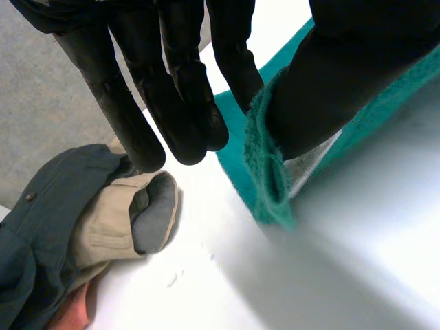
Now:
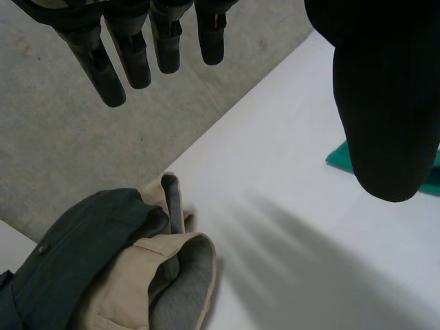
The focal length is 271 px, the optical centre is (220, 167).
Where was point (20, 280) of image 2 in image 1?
[15, 222]
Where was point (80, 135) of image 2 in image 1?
[35, 100]
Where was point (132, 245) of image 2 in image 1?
[110, 184]
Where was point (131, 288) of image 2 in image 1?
[115, 211]
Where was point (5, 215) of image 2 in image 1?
out of view
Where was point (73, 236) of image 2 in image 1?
[57, 183]
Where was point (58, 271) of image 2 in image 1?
[51, 208]
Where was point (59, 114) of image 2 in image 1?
[10, 78]
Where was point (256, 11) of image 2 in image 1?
out of view
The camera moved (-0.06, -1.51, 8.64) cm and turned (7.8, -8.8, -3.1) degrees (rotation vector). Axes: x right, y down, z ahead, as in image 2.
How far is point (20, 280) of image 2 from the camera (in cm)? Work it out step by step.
In image 1: (15, 222)
Lens distortion: small
Without the rotation = (15, 222) rotated by (-7.8, 8.8, 3.1) degrees = (65, 245)
Shift in x = 65 - 20 = 45 px
Pixels from centre = 65 - 220 = -155 px
Depth = (focal length * move right - pixels from centre * move ahead) / shift = (271 * (-0.06) - (-155) * 8.64) / 45 = (-16.26 - (-1339.2)) / 45 = 1322.94 / 45 = 29.4 cm
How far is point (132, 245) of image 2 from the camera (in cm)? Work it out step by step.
In image 1: (110, 184)
Lens distortion: small
Without the rotation = (110, 184) rotated by (-7.8, 8.8, 3.1) degrees = (153, 215)
Shift in y = 215 - 245 = -30 px
Pixels from centre = 215 - 167 = 48 px
Depth = (focal length * move down - pixels from centre * move ahead) / shift = (271 * (-1.51) - 48 * 8.64) / (-30) = (-409.21 - 414.72) / (-30) = -823.93 / (-30) = 27.5 cm
